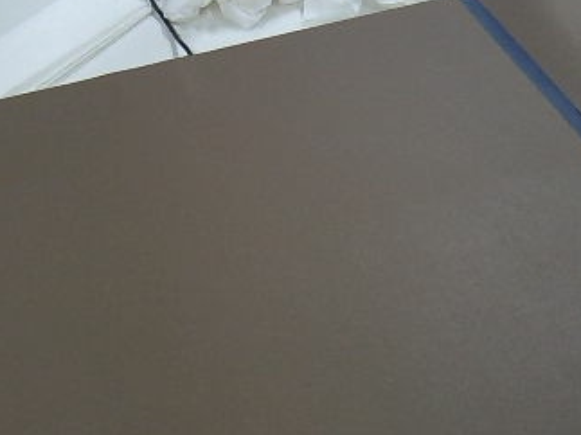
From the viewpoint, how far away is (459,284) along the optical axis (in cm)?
39.2

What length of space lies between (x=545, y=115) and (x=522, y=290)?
127 millimetres

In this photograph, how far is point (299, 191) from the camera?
43.6cm

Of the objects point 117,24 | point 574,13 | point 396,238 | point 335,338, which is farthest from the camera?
point 117,24

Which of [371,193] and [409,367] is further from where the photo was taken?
[371,193]

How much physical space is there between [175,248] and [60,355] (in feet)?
0.256

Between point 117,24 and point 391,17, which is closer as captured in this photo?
point 391,17

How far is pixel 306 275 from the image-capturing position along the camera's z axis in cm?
39.7

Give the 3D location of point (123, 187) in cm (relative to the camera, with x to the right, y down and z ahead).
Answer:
(-8.8, -1.6, 44.0)

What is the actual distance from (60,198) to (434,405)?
0.720 ft

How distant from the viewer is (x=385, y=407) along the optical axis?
347 mm

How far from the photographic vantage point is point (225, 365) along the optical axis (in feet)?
1.188

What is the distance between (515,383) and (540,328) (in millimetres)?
33

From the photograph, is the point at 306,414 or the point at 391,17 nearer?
the point at 306,414

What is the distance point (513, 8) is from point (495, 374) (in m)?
0.273

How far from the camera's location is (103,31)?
71.1cm

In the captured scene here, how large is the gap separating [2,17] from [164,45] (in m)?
0.153

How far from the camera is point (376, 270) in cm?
39.9

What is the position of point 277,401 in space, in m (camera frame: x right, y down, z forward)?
(-0.005, 0.078, 0.349)

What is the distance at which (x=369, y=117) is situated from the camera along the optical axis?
0.475 metres

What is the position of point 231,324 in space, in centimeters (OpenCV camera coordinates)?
(-2.7, 4.9, 37.8)

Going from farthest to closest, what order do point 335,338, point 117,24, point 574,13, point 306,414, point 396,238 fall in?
point 117,24, point 574,13, point 396,238, point 335,338, point 306,414

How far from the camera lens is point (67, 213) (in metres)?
0.428
